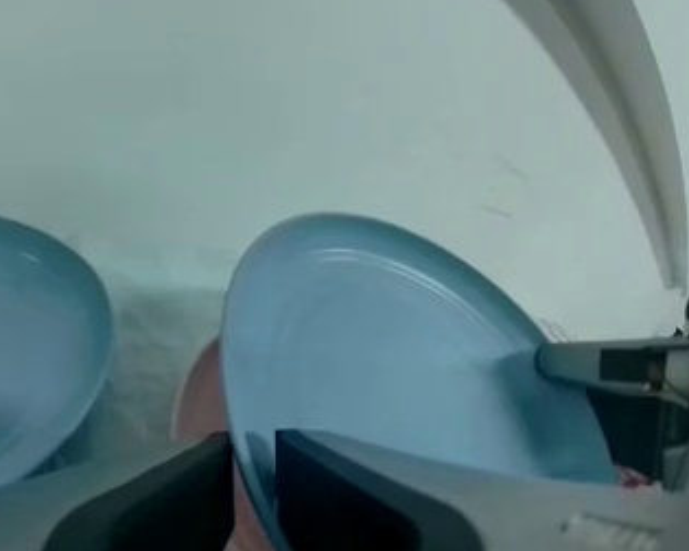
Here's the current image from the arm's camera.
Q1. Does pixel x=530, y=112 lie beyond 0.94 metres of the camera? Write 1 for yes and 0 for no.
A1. 0

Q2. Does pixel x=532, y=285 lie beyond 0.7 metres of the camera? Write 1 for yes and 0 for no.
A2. 1

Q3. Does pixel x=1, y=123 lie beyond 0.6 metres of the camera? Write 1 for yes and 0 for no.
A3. 0

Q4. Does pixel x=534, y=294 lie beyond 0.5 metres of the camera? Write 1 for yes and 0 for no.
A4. 1

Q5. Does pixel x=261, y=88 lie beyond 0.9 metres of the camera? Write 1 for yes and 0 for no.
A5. 0

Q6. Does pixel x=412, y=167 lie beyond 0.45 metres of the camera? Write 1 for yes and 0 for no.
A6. 1

